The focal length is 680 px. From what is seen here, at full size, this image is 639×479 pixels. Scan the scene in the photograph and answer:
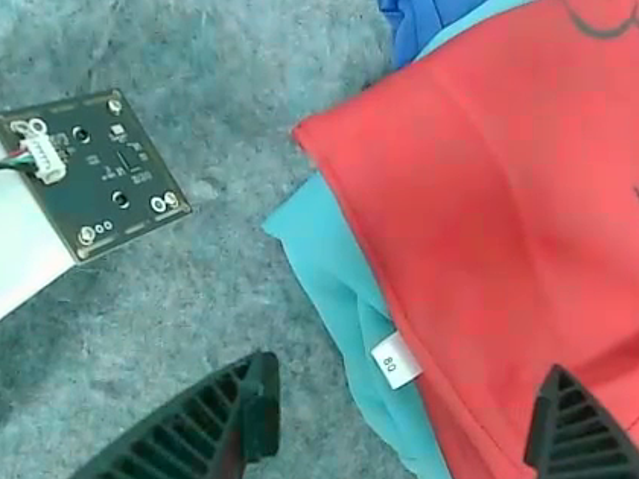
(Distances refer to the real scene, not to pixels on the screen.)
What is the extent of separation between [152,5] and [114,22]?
0.048 feet

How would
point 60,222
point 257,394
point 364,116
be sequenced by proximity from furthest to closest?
point 364,116, point 60,222, point 257,394

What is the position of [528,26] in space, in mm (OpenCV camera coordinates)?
(62, -63, 206)

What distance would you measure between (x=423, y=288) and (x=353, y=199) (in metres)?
0.034

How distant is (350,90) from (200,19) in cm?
6.0

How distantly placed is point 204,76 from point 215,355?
10.1 centimetres

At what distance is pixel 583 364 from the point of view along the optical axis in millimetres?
212

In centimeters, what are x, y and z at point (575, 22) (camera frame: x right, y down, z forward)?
(7.7, -6.6, 20.9)

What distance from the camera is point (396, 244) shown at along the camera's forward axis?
7.68 inches

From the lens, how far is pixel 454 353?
20.3 cm

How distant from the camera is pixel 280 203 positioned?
25.4 cm

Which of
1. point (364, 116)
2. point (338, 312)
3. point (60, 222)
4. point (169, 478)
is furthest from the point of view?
point (338, 312)

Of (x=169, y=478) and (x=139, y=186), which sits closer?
(x=169, y=478)

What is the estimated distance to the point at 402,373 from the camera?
20.7 cm

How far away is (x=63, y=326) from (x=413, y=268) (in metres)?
0.128

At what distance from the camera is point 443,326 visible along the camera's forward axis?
203mm

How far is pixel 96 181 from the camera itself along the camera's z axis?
0.599ft

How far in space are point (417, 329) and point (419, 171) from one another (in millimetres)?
47

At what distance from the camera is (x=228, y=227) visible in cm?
25.2

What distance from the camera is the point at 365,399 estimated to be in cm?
24.3

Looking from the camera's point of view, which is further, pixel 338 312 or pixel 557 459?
pixel 338 312

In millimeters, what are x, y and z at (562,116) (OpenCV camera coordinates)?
(72, -37, 205)

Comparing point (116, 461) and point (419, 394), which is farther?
point (419, 394)
